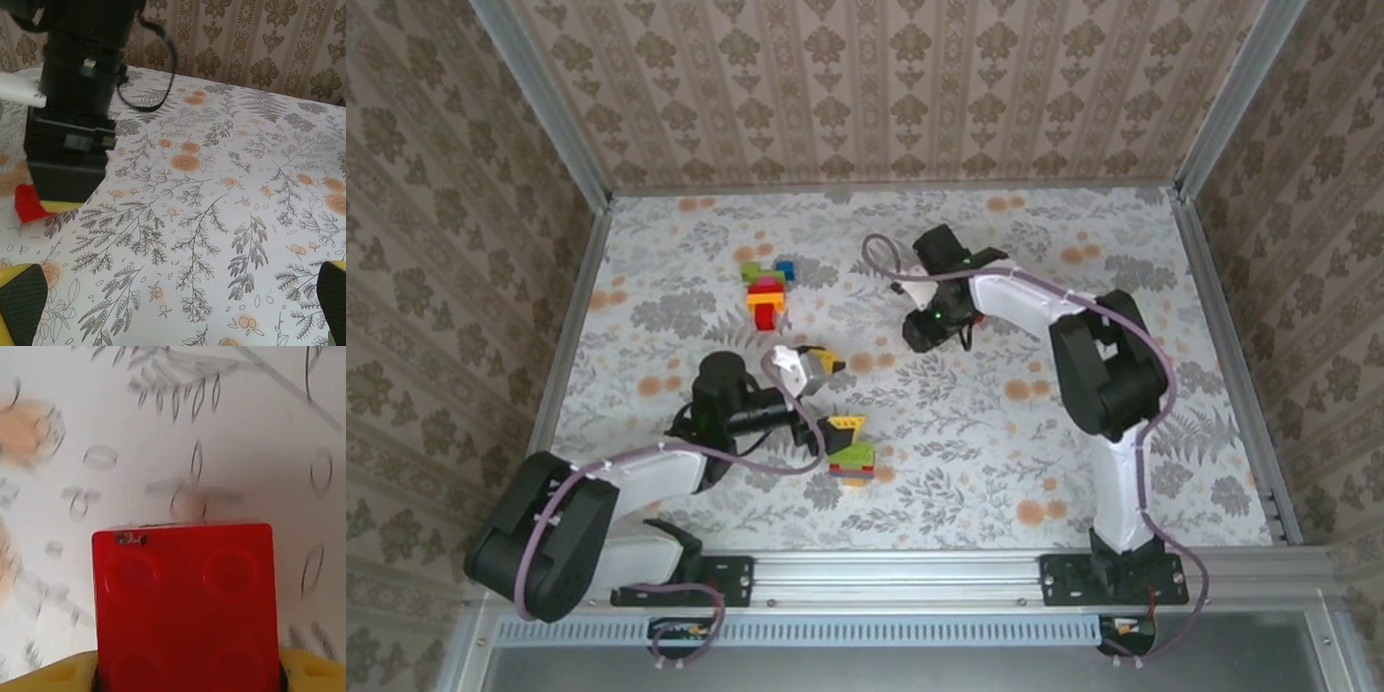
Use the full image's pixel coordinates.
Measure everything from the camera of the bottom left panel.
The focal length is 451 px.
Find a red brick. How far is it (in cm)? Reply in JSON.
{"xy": [183, 616], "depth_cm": 7.7}
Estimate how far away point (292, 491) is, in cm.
11.1
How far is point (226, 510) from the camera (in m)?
0.113
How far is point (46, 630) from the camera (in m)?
0.122
